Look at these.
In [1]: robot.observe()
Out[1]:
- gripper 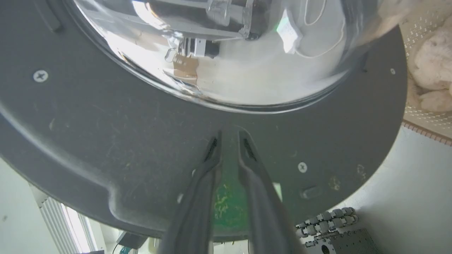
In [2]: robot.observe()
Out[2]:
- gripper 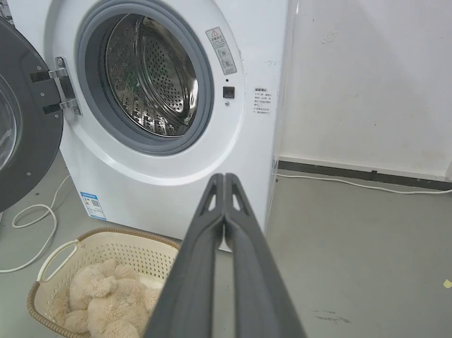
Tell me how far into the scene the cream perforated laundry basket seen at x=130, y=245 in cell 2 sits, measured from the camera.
Depth: 0.586 m.

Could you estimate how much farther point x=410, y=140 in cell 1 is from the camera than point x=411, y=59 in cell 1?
Roughly 0.089 m farther from the camera.

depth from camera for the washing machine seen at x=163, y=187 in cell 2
The depth is 0.599 m.

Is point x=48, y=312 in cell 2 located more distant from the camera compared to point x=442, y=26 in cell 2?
no

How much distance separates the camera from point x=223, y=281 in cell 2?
Maybe 0.615 m.

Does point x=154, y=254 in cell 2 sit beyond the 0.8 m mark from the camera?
no

